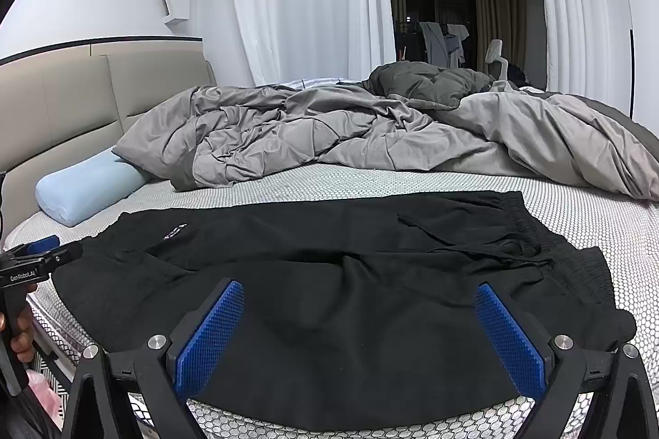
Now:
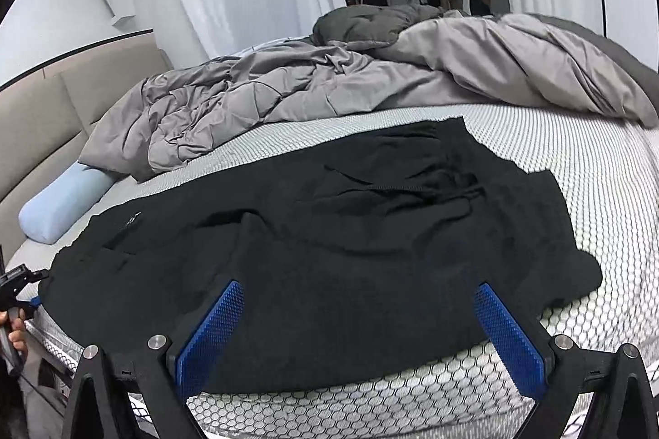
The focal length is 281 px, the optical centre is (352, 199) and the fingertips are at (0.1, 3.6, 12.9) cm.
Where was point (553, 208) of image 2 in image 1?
[602, 279]
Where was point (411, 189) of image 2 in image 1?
[494, 255]
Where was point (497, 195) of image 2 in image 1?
[561, 266]
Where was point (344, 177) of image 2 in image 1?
[425, 234]
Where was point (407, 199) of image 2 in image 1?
[490, 262]
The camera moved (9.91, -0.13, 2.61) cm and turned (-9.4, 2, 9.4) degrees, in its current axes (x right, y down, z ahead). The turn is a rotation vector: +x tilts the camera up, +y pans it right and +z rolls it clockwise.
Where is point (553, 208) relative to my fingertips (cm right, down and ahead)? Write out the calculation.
In image 1: (602, 279)
Lens distortion: too large to triangulate
Depth by eye ≈ 19.8 cm
Right of the camera ≈ 17.4 cm
Down from the camera ≈ 0.7 cm
From the fingertips = (right, down, depth) − fingertips = (17.4, 0.7, 19.8) − (0.1, 3.6, 12.9) = (17.3, -2.9, 6.9) cm
Between the fingers? no
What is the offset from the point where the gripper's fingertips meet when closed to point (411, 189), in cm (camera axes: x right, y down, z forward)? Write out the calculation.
In image 1: (494, 255)
Lens distortion: too large to triangulate
Depth by eye ≈ 28.5 cm
Right of the camera = (x − centre x) × depth ÷ focal length = (411 − 352) × 28.5 ÷ 281 = 6.0 cm
Down from the camera = (y − centre y) × depth ÷ focal length = (189 − 199) × 28.5 ÷ 281 = -1.0 cm
From the fingertips = (right, down, depth) − fingertips = (6.0, -1.0, 28.5) − (0.1, 3.6, 12.9) = (5.9, -4.6, 15.6) cm
Between the fingers? no
